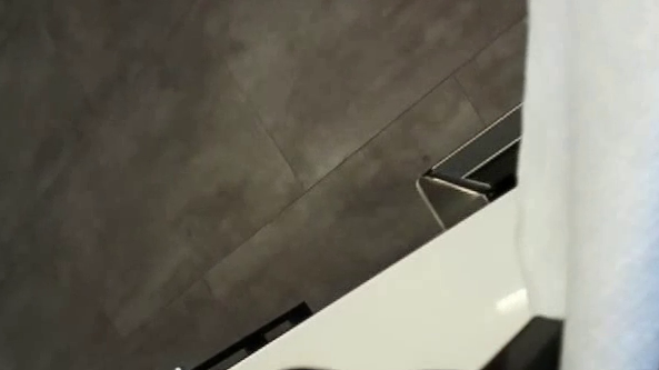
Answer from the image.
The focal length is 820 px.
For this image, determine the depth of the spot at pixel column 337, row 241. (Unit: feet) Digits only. 5.5
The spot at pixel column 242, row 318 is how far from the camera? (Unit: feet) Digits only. 6.4
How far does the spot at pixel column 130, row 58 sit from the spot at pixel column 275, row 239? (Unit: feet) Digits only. 1.7
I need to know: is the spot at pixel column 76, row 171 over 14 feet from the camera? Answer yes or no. No.
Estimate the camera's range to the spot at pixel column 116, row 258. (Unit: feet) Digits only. 7.2
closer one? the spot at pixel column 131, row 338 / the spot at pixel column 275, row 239 spot at pixel column 275, row 239
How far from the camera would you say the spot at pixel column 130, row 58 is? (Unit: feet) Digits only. 6.3
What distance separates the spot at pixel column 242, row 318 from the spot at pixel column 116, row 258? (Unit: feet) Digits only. 1.4
